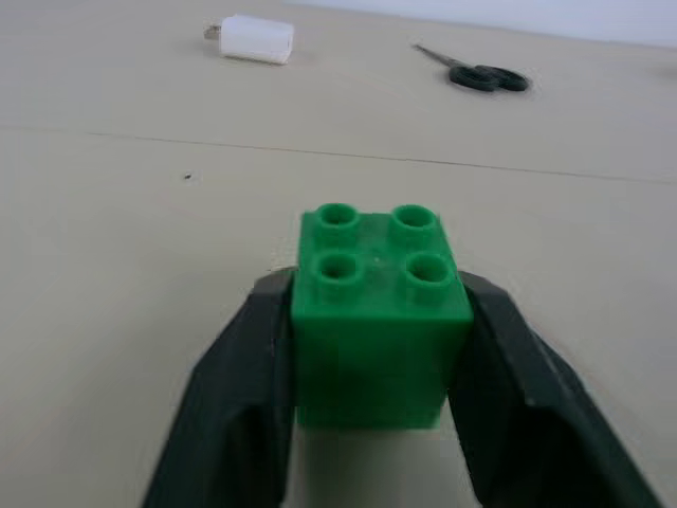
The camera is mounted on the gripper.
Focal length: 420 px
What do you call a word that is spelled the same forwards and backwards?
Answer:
It is called a palindrome.
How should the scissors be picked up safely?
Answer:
Grip them by the handles and keep the pointed blades facing away from people.
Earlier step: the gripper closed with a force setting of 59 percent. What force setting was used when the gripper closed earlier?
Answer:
The gripper closed with a force setting of 59 percent.
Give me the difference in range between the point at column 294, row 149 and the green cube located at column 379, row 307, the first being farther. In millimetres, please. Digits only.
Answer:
128
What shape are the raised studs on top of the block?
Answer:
They are short, round, hollow cylinders.
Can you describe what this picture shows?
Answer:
A dark two-fingered gripper is holding a green toy brick over a pale surface, with a small white object and a pair of dark-handled scissors lying farther back.
